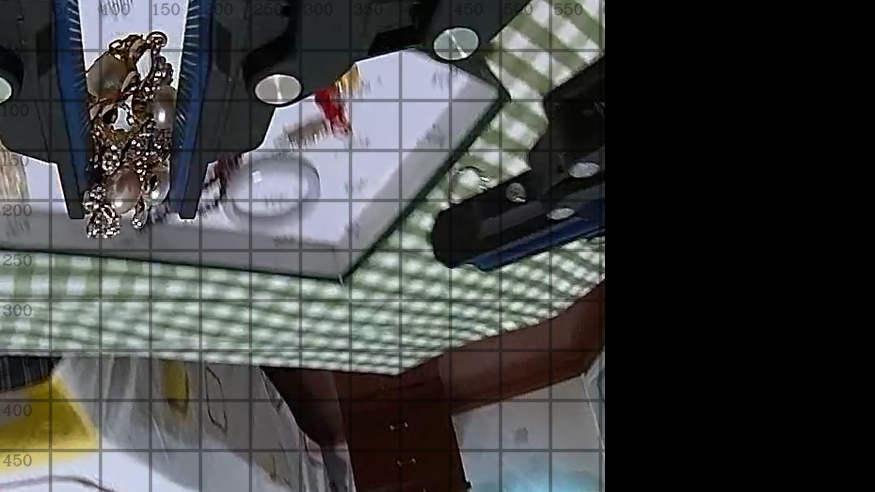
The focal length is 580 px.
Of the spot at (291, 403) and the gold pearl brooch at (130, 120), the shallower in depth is the gold pearl brooch at (130, 120).
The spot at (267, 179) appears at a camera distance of 39.3 cm.
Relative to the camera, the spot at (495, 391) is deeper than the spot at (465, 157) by 214.9 cm.
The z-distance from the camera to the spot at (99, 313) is 50.2 cm.
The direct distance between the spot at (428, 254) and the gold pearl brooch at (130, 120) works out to 44.3 cm.
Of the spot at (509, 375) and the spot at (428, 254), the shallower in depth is the spot at (428, 254).
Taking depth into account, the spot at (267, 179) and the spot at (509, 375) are 239.8 cm apart.
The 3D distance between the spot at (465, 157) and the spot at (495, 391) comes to 240.0 cm.
